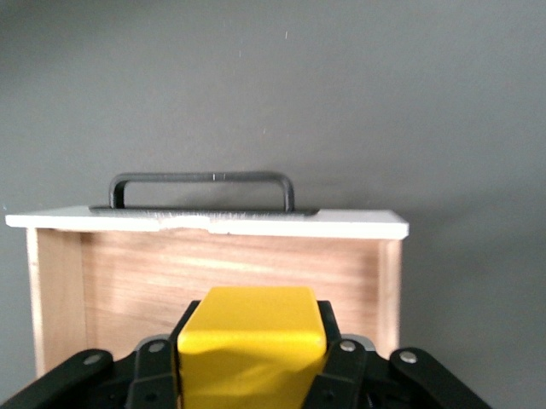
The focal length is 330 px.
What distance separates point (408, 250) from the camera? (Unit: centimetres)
39.1 centimetres

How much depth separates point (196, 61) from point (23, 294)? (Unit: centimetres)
8.8 centimetres

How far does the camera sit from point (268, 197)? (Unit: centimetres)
40.8 centimetres

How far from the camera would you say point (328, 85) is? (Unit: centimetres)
37.8 centimetres

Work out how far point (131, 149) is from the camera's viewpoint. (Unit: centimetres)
42.6 centimetres

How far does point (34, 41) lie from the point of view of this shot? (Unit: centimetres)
42.4 centimetres

